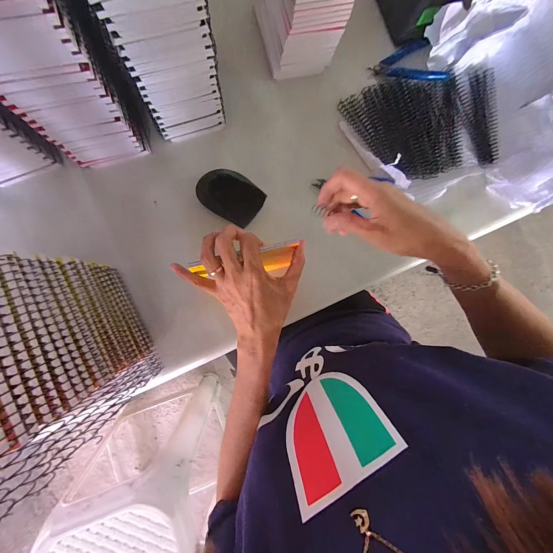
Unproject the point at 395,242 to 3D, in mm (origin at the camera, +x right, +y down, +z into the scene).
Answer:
(118, -34, 252)

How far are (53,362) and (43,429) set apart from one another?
4.7 centimetres

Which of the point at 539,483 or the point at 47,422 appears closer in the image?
the point at 539,483

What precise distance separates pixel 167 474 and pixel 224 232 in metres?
0.648

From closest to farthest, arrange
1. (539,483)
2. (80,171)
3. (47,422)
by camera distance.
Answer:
(539,483) < (47,422) < (80,171)

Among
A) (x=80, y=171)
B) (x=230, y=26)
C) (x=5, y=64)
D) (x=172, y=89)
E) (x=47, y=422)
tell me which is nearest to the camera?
(x=47, y=422)

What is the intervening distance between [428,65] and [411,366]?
46.8cm

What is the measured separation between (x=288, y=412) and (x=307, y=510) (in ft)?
0.316

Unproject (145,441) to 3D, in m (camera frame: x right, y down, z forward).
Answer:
(-0.524, 0.659, 1.014)

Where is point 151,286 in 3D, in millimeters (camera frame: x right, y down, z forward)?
(-176, 13, 356)

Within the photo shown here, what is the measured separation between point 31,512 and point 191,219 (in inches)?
54.06

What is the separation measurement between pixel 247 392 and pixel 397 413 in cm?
16.9

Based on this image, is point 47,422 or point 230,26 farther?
point 230,26

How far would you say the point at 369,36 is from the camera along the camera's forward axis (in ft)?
1.372

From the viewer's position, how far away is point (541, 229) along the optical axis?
1.418 meters

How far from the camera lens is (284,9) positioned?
0.320m

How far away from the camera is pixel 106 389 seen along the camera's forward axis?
0.740ft

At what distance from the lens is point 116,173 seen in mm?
353

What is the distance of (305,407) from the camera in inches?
10.91

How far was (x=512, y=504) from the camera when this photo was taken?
0.123 metres

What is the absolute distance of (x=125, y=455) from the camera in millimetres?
968

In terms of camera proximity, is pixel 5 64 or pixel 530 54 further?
pixel 530 54

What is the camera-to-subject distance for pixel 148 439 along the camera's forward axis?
1.018 metres
